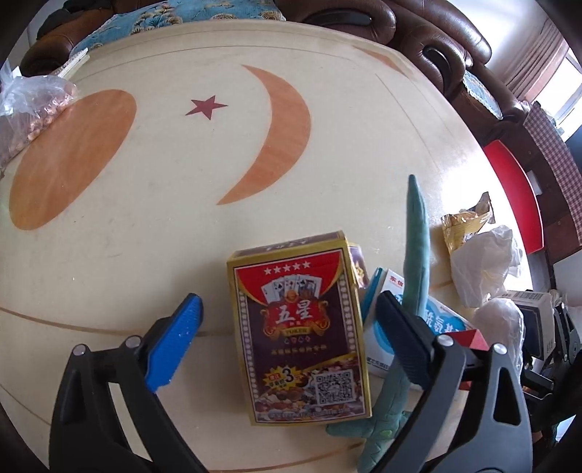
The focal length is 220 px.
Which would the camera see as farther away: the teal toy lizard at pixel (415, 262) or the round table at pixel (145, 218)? The round table
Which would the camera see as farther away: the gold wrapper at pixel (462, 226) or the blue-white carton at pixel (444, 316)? The gold wrapper
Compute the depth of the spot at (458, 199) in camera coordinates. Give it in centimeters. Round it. 20 centimeters
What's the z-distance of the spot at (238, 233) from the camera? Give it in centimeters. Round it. 14 centimeters
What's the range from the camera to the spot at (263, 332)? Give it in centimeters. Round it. 9 centimeters
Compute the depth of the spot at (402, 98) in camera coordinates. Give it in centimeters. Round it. 26 centimeters
